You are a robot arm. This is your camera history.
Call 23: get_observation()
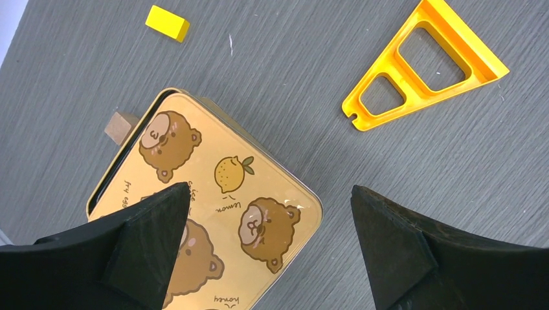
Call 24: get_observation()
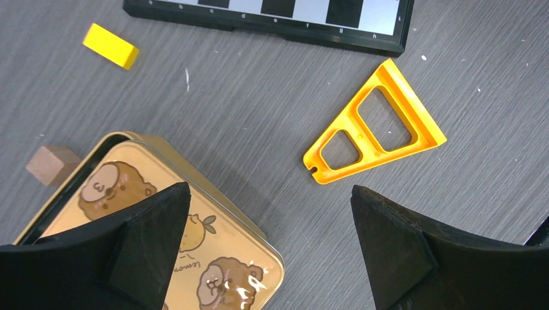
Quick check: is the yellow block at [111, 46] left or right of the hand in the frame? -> Left
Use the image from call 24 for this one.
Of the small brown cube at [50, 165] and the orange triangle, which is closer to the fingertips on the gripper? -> The orange triangle
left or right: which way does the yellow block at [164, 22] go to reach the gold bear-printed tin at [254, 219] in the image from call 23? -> Right
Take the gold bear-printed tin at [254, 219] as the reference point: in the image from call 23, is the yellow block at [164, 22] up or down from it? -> Up
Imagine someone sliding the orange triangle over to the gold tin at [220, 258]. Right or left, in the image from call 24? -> Left
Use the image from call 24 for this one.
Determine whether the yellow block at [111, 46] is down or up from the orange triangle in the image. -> Up
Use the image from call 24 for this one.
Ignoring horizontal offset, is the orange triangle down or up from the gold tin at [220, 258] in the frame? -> Up
